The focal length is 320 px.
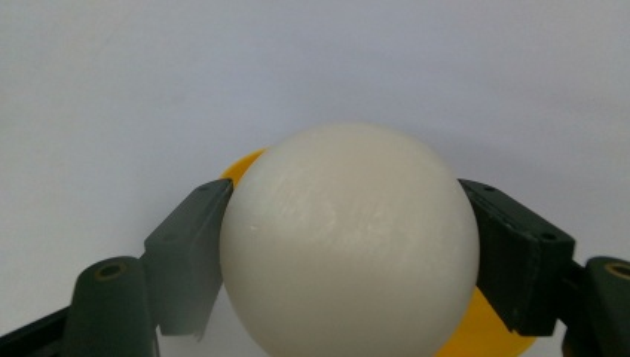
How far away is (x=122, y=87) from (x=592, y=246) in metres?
0.312

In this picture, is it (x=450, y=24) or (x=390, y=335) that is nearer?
(x=390, y=335)

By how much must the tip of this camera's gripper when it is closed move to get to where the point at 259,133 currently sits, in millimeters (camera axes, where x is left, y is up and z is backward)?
(45, 36, -98)

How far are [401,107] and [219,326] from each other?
0.165m

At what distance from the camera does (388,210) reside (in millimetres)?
65

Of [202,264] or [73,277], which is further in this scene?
[73,277]

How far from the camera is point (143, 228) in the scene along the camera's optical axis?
0.194 m

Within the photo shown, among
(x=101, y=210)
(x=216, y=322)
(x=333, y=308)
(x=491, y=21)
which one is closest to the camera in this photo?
(x=333, y=308)

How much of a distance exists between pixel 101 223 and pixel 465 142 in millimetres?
227

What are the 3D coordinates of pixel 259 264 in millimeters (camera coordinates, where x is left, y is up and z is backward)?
(11, -17, -66)

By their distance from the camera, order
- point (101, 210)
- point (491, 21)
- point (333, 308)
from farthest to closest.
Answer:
point (491, 21) → point (101, 210) → point (333, 308)

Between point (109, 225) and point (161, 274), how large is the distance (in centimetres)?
16.3

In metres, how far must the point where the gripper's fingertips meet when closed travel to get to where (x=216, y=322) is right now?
0.107

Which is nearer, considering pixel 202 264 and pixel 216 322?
pixel 202 264

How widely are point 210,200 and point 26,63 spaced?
0.965 ft

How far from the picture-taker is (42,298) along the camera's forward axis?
7.26 inches

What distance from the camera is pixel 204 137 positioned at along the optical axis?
0.214 metres

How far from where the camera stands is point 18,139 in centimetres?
23.2

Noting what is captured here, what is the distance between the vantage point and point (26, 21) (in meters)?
0.283

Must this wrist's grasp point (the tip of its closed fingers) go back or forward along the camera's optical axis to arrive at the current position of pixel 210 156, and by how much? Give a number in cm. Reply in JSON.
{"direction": "forward", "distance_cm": 9.5}

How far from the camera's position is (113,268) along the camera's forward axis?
6.5 centimetres

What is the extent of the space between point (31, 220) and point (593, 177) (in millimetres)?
336

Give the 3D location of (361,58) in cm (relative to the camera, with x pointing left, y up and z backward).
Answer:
(-3.3, 8.3, -22.4)

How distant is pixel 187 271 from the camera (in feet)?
0.212

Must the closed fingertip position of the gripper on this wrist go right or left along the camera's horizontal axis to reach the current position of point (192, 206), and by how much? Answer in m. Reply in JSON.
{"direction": "left", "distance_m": 0.039}

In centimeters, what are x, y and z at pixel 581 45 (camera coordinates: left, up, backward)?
(-17.3, 8.6, -20.8)

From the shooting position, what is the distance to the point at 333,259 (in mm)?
62
